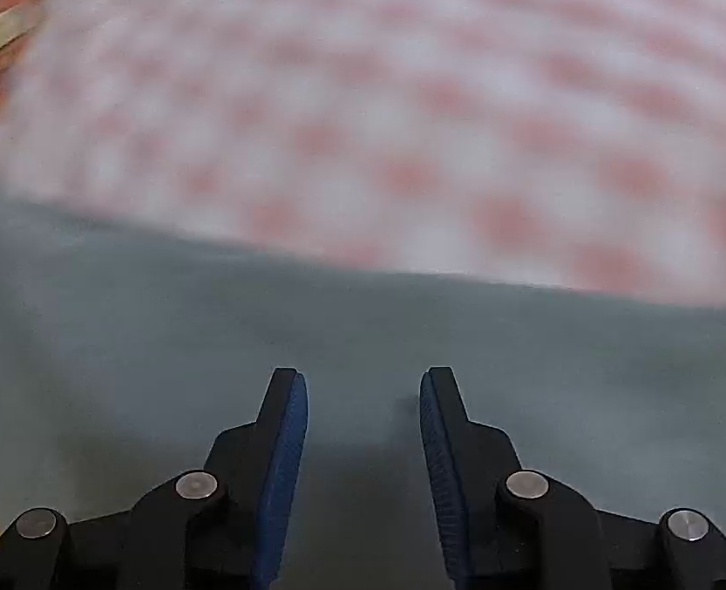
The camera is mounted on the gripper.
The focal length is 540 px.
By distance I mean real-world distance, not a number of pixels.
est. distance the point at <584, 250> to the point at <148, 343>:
15 cm
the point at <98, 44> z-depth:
25 cm
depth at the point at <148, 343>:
18 cm
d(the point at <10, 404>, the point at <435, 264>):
19 cm
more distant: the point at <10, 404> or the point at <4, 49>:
The point at <4, 49>
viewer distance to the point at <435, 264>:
17 cm
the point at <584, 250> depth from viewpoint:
16 cm
